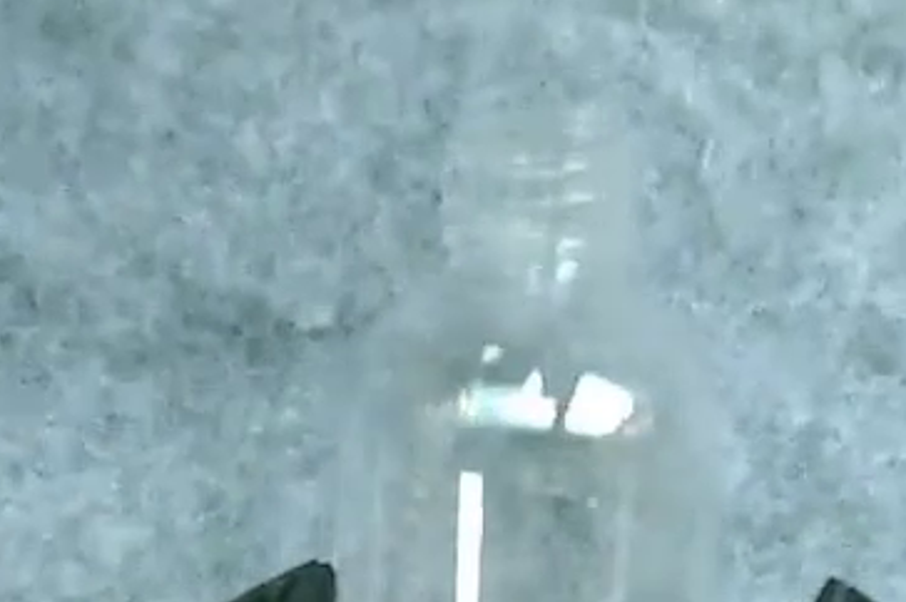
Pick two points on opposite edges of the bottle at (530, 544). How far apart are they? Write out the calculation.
True size ≈ 5.0 cm
Endpoints: (337, 535), (712, 554)
Apparent size = sqrt((712 - 337)^2 + (554 - 535)^2) = 375 px
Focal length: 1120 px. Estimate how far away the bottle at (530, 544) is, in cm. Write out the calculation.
Depth = focal length * true size / apparent size = 1120 * 5.0 / 375 = 14.9 cm
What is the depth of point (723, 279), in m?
0.141
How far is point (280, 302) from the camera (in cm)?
13.8
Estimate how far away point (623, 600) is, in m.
0.142
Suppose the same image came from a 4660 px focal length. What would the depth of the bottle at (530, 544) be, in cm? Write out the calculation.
Depth = focal length * true size / apparent size = 4660 * 5.0 / 375 = 62.1 cm
